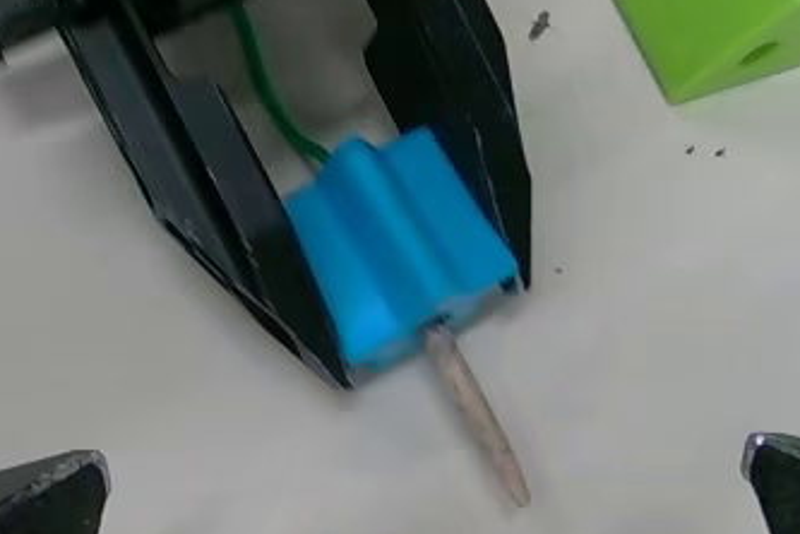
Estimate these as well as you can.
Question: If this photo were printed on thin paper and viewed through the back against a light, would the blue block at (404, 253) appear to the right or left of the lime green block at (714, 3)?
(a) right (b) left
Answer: (a)

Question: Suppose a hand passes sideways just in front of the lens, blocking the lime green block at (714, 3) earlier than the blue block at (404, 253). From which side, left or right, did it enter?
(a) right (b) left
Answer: (a)

